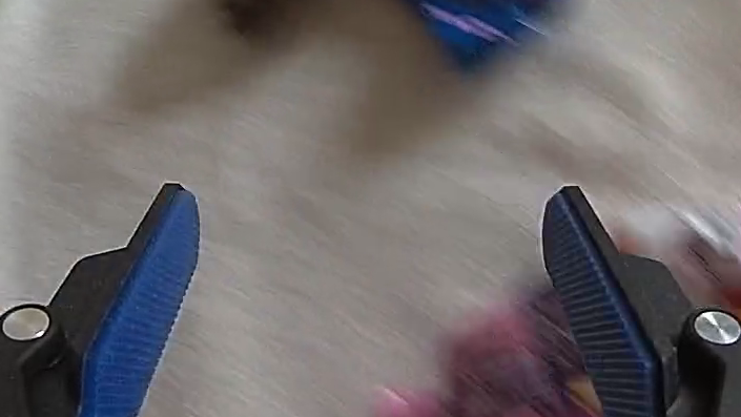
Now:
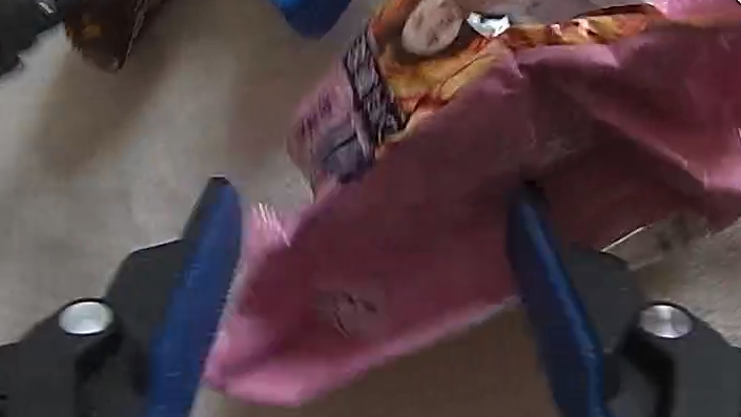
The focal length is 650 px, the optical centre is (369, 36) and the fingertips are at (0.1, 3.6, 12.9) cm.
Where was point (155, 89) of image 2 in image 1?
[274, 65]
